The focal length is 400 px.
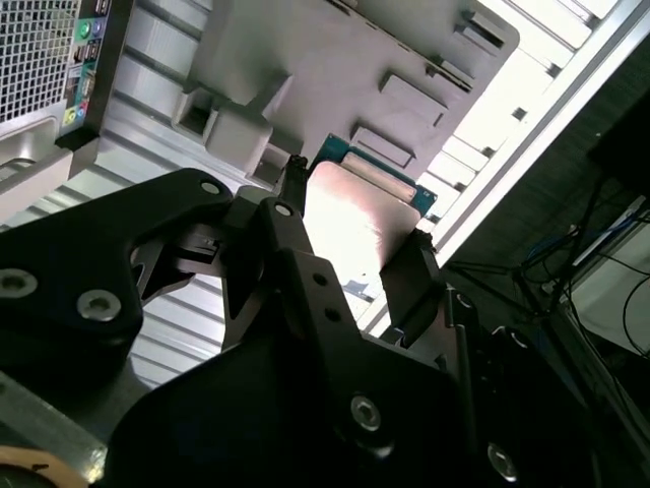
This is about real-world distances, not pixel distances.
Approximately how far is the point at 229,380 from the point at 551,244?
1371 mm

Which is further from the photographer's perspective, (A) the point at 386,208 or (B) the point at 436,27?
(B) the point at 436,27

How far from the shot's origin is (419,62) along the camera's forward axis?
12.57 inches

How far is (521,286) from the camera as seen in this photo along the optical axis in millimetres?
1236

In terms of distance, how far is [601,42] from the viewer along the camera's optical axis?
1.018 feet

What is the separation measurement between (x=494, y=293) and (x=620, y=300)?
39.8cm

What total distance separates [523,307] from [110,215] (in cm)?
132.6

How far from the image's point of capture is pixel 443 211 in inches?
15.59

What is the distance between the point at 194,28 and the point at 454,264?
1.249 m

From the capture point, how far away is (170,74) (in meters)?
0.340

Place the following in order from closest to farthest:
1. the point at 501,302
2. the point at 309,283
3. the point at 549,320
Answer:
the point at 309,283
the point at 549,320
the point at 501,302

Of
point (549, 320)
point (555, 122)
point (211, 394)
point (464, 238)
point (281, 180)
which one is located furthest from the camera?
point (549, 320)

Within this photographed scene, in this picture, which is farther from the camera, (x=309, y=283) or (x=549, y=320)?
(x=549, y=320)

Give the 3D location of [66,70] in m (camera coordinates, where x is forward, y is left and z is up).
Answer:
(0.286, 0.184, 0.123)

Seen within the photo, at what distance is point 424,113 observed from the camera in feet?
1.085

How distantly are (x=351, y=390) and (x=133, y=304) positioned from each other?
3.8cm

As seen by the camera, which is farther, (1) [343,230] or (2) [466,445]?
(1) [343,230]

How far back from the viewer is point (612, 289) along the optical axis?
50.11 inches

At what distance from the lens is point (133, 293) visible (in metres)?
0.068

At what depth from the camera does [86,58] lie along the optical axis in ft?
0.999

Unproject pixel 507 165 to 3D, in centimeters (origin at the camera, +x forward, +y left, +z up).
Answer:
(36.7, -16.8, 7.0)

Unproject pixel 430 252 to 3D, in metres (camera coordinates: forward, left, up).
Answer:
(0.142, -0.038, -0.004)

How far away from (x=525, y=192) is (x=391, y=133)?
109.6 centimetres
